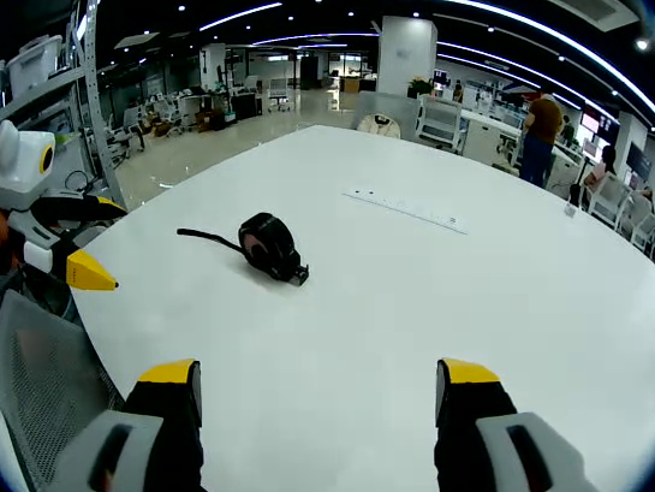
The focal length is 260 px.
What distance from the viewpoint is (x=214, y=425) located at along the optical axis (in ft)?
0.649

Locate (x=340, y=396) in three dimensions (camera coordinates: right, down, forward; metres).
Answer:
(0.015, 0.160, 0.237)

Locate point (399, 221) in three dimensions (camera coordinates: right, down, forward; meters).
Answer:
(0.145, -0.048, 0.494)

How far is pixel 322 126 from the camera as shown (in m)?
1.113

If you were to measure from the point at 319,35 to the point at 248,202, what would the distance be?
6.546 m

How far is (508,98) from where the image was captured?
400.7 cm

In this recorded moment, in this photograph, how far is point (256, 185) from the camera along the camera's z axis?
0.604 metres

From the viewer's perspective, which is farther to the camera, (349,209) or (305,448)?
(349,209)

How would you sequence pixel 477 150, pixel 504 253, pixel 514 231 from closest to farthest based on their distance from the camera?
pixel 504 253 < pixel 514 231 < pixel 477 150

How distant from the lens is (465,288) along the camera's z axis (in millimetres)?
358

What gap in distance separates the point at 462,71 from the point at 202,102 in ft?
19.761

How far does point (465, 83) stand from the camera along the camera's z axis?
4.630 metres

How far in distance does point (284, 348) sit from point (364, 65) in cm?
650.6

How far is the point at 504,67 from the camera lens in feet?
12.716

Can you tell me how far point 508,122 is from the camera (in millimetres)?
3729

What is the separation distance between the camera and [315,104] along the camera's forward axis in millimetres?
5135

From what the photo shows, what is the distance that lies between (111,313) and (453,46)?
723.0 centimetres

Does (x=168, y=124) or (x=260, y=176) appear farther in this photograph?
(x=168, y=124)

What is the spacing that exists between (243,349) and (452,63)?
7.065 m

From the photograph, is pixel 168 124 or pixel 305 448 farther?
pixel 168 124

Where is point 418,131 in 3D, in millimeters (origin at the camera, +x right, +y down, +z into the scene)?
(1034, -1282, 2531)

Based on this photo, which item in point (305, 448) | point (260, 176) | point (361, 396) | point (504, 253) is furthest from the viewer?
point (260, 176)

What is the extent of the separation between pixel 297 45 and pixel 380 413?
23.104 ft
